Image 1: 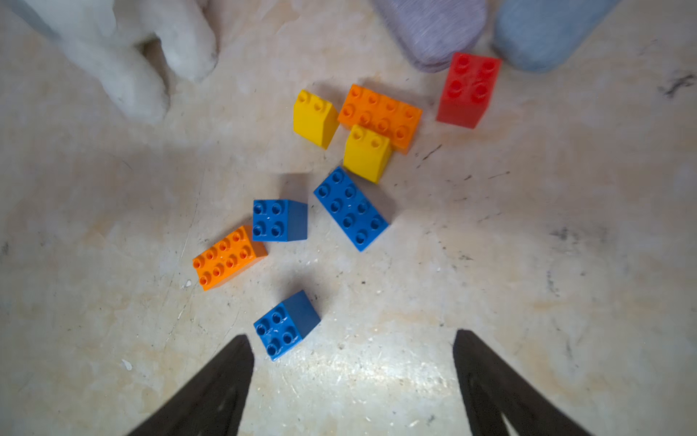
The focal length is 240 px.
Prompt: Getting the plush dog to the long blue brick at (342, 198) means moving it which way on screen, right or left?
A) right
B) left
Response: A)

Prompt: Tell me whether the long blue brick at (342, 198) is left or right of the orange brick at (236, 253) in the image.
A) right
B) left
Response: A)

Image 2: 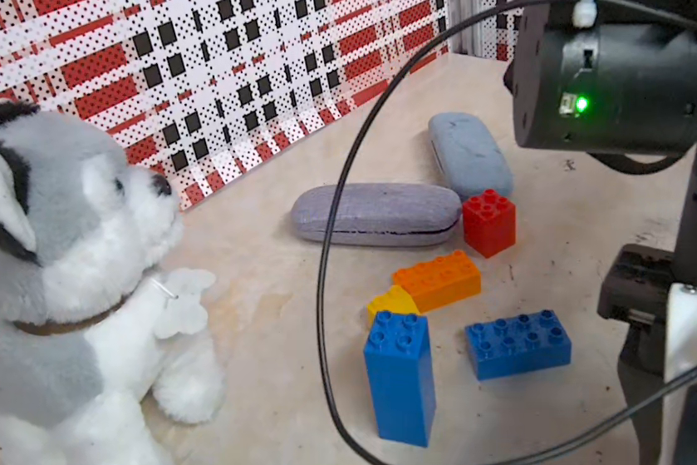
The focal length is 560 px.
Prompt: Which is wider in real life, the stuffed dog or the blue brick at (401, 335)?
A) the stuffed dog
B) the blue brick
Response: A)

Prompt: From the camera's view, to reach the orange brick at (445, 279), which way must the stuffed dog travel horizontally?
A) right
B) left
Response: A)

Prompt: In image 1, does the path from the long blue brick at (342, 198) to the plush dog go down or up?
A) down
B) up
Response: B)

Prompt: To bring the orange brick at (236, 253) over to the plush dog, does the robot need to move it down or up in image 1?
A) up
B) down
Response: A)

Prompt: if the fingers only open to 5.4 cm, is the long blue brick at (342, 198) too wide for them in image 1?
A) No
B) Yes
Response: A)

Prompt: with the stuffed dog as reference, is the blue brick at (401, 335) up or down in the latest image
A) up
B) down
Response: B)

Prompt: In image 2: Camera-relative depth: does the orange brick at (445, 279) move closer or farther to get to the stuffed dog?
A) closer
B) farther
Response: A)

